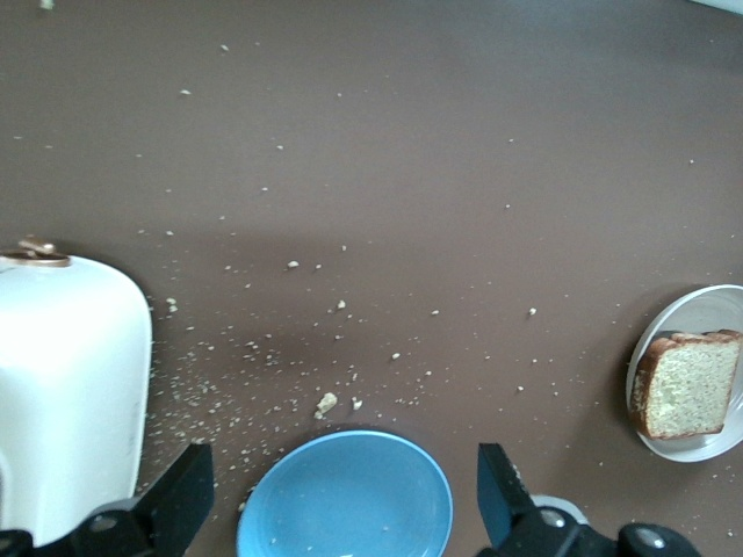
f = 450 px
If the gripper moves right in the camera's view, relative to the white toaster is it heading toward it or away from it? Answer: Away from it
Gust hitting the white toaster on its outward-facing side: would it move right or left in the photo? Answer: Right
